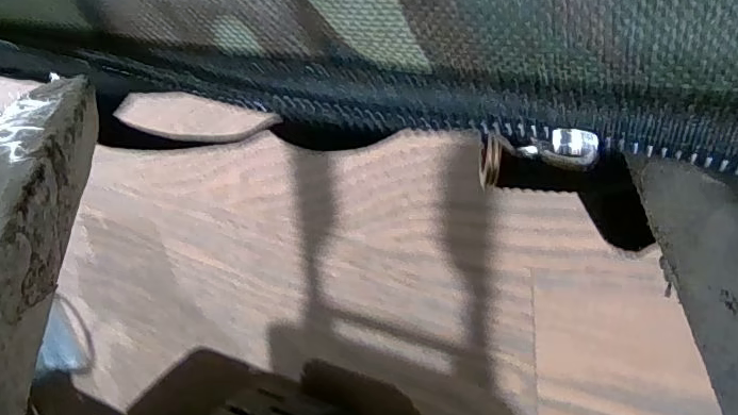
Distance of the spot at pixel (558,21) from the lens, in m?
0.090 metres.
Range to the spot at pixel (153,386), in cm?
56.2 centimetres.
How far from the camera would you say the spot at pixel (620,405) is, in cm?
31.8 centimetres.
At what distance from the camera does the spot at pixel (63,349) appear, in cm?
62.6 centimetres.
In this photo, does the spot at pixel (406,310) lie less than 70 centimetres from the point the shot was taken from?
Yes.
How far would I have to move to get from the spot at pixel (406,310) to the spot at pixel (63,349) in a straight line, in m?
0.411 metres.
